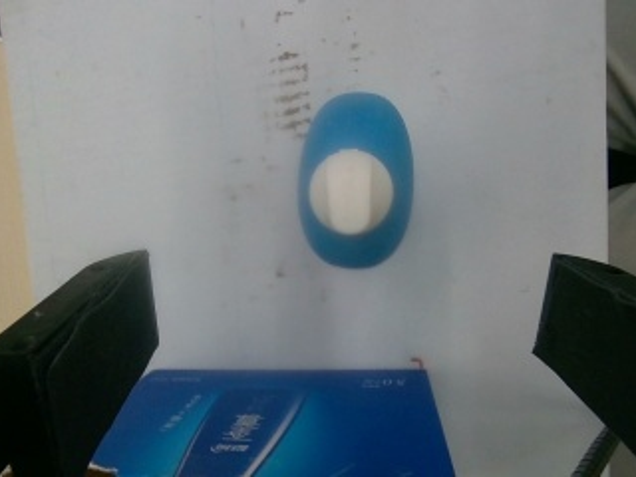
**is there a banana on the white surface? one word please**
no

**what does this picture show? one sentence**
a blue oval object with a white knob sits on a scuffed white surface, with a shiny blue box below it and dark gripper fingers at both sides.

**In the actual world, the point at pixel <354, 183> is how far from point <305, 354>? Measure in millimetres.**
Going straight from the point at pixel <354, 183> to point <305, 354> covers 242 mm.

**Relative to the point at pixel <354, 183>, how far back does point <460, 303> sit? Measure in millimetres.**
Seen from the camera, point <460, 303> lies further off than the point at pixel <354, 183> by about 188 mm.

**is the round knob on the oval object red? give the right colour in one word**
white

